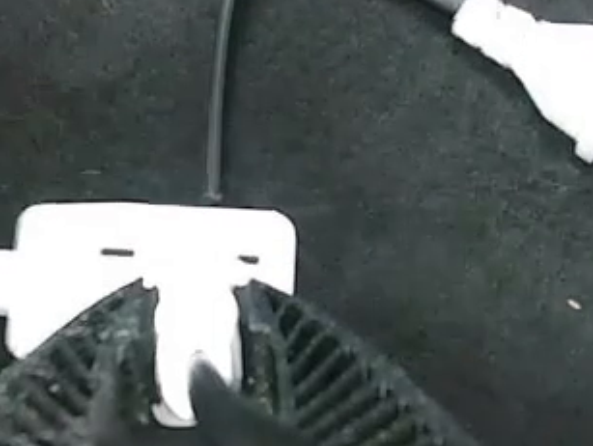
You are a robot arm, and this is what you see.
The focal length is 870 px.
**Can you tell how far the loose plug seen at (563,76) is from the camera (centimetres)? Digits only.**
17.1

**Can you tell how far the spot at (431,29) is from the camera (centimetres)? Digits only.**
18.2

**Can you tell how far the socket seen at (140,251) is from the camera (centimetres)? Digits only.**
14.9

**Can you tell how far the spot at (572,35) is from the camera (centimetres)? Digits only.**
17.2

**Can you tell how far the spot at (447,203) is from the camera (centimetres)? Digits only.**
17.7

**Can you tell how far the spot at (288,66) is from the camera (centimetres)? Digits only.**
18.1

